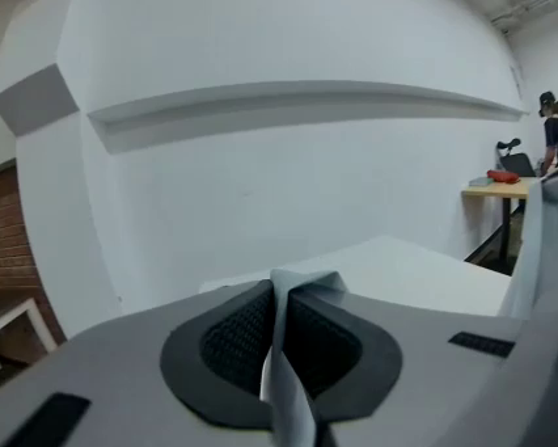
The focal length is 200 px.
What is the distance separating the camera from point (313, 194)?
84.1 cm

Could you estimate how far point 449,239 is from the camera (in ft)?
4.011

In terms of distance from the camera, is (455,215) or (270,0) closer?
(270,0)

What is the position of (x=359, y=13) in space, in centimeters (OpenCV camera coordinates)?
(44.2, -107.0, 63.1)

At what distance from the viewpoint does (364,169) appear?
2.916ft

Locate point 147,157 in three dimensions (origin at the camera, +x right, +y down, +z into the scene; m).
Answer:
(-0.523, -0.241, 0.660)

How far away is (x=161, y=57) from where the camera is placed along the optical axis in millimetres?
502

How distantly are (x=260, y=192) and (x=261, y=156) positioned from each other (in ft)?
0.472

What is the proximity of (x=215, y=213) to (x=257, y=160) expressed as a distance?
27.0 centimetres

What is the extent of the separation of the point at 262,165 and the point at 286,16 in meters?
0.696

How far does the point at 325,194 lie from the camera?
85.6cm

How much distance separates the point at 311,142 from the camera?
78.2 centimetres

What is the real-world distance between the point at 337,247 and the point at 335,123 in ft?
1.897

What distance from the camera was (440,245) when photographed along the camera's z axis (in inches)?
47.25

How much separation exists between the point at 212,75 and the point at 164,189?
0.482 metres

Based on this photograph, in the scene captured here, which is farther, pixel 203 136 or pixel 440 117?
pixel 440 117

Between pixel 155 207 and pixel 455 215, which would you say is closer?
pixel 155 207

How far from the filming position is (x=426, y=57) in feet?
2.581

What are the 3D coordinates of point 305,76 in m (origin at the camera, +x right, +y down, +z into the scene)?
(0.115, -0.595, 0.662)

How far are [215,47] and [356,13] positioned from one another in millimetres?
788

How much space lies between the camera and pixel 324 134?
0.790 meters
